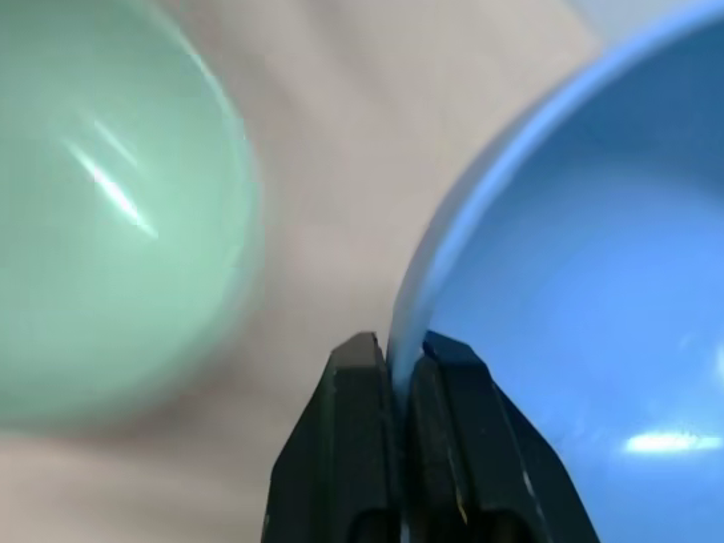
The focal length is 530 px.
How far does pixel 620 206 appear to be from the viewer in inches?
4.83

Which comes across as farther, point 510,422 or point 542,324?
point 542,324

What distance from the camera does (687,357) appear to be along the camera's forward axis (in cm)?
13.3

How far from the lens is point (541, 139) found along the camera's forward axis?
0.07 metres

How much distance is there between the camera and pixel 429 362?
0.08 metres

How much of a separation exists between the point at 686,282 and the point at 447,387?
9.1 cm

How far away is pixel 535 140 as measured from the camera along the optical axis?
0.234 feet

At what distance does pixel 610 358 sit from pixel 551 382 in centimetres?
1.6

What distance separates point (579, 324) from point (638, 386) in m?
0.02

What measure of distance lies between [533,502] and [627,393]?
0.280ft

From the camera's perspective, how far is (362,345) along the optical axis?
84 mm

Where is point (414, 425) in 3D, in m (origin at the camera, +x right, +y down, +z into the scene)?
(0.007, 0.021, 0.071)

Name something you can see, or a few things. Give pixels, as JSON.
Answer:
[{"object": "green bowl", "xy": [69, 194]}]

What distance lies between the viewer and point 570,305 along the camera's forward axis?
0.409 feet

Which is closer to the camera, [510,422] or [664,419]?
[510,422]

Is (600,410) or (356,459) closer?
(356,459)

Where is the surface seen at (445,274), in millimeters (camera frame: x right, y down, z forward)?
(12, 1, 77)

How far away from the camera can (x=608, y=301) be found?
5.02 inches
